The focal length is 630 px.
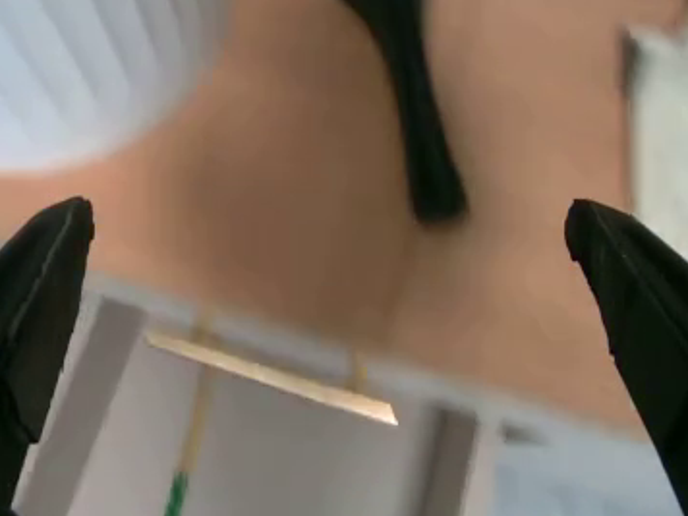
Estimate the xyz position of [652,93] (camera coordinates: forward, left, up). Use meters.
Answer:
(0.275, -0.129, 0.070)

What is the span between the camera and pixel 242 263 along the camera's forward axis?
254mm

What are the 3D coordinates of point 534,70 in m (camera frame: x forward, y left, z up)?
(0.293, -0.086, 0.086)

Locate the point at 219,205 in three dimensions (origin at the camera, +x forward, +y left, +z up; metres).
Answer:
(0.261, 0.053, 0.022)

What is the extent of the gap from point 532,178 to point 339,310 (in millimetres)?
101

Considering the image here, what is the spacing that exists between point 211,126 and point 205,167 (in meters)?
0.020

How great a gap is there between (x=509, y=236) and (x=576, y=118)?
68mm

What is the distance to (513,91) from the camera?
0.288 metres

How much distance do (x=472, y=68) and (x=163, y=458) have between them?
18.00 inches

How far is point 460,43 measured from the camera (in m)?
0.296

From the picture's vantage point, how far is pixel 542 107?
287 mm

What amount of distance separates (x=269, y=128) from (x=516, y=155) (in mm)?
107

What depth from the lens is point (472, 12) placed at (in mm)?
303

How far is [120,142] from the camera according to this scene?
262 mm

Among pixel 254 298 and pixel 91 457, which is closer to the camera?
pixel 254 298

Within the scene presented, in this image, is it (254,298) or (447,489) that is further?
(447,489)

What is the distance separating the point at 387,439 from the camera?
23.20 inches

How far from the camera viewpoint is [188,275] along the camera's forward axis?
0.250 m

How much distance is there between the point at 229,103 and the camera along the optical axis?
276mm

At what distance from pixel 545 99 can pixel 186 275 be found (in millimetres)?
176

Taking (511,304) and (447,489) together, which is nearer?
(511,304)
